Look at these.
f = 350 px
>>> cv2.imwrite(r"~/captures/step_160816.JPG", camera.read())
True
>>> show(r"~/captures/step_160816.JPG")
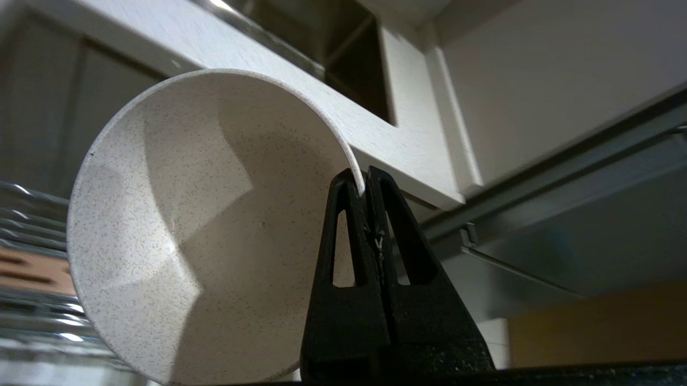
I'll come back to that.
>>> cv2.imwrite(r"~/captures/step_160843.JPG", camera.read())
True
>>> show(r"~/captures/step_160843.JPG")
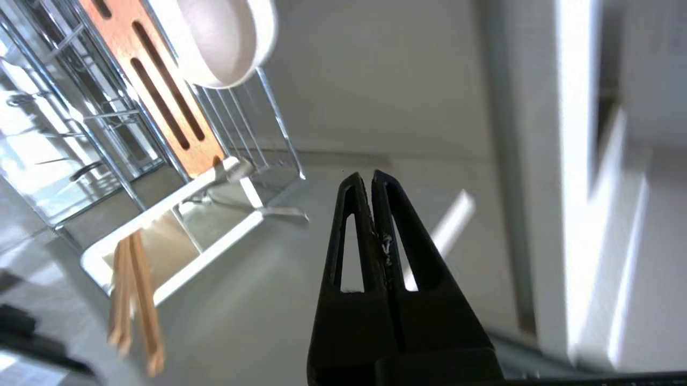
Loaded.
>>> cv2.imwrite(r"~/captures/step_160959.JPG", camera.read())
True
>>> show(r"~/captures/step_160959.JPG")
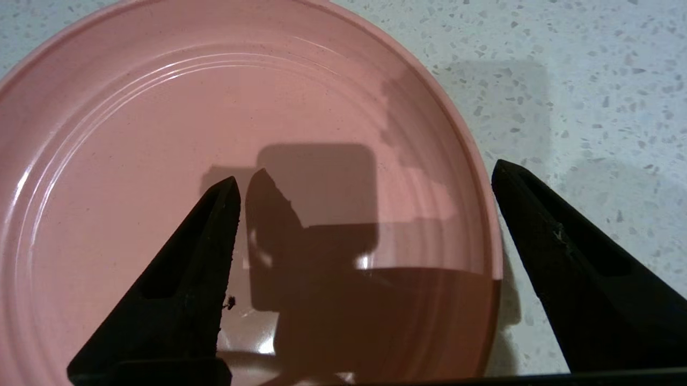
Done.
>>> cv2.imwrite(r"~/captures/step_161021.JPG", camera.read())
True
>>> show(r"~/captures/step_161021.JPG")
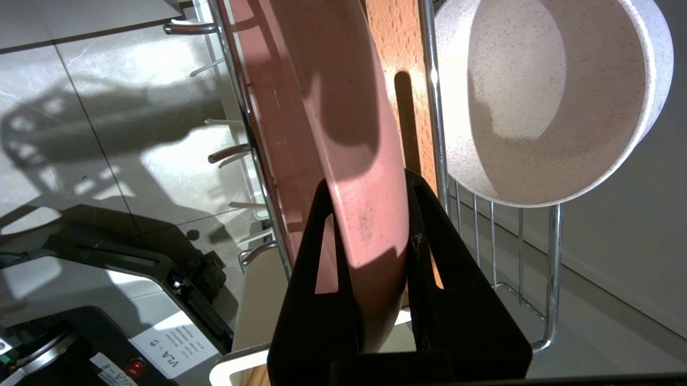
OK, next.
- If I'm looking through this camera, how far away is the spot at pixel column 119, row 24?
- It's roughly 626 mm from the lens.
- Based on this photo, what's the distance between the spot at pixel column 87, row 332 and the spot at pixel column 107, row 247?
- Straight line: 131 mm.
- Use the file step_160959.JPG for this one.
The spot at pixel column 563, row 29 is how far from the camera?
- The depth is 152 mm.
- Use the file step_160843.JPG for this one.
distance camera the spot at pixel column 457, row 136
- Its depth is about 410 mm.
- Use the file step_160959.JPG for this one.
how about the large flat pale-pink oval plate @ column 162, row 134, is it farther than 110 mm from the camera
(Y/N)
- Y.
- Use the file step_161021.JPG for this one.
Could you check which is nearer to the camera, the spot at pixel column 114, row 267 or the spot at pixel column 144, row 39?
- The nearer one is the spot at pixel column 114, row 267.
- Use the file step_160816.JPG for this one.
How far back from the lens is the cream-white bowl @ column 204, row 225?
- Depth: 177 mm.
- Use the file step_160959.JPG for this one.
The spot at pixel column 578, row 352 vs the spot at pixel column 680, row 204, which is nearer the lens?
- It's the spot at pixel column 578, row 352.
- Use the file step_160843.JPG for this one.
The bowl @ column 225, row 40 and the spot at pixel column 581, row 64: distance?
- They're about 330 mm apart.
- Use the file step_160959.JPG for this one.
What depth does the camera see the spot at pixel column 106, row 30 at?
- Depth: 130 mm.
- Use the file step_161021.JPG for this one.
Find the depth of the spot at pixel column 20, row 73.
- About 625 mm from the camera.
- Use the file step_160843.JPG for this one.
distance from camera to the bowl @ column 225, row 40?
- I'd estimate 366 mm.
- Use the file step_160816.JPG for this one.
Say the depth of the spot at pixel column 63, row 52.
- I'd say 407 mm.
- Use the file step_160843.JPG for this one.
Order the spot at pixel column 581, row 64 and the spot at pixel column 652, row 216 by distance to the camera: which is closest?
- The spot at pixel column 581, row 64 is nearer.
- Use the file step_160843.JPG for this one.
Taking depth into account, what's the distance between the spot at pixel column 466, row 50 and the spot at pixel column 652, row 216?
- They're about 514 mm apart.
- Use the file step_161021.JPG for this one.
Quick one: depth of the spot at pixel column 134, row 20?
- About 628 mm from the camera.
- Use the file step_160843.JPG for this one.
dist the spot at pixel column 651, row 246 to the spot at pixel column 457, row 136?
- About 409 mm apart.
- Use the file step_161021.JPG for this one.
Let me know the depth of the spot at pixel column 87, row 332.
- Depth: 526 mm.
